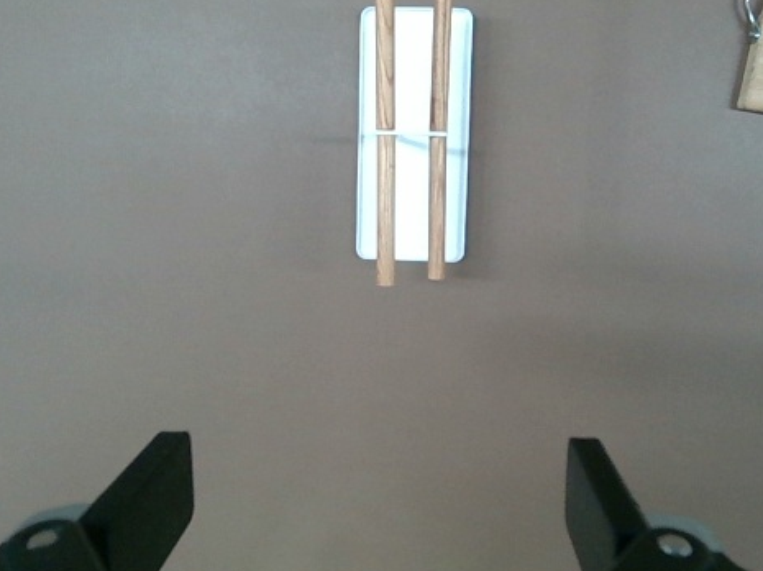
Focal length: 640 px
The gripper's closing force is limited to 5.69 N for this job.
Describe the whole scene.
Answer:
A plain brownish-grey surface fills most of the view, with a white rounded rectangle and two parallel wooden rods near the top. Part of a wooden object with a metal loop shows at the upper right edge. Two black gripper fingers reach in from the bottom corners.
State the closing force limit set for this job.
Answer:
The closing force is limited to 5.69 N.
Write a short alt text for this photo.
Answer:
Two wooden rods lie over a white rectangular piece on a plain brownish-grey surface, with black gripper fingers in the lower corners.
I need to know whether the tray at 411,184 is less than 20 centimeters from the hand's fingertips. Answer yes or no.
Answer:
No.
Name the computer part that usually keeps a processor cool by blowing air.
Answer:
A cooling fan
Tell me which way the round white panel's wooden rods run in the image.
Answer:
The white panel is actually rectangular with rounded corners, and the rods run up and down the image.
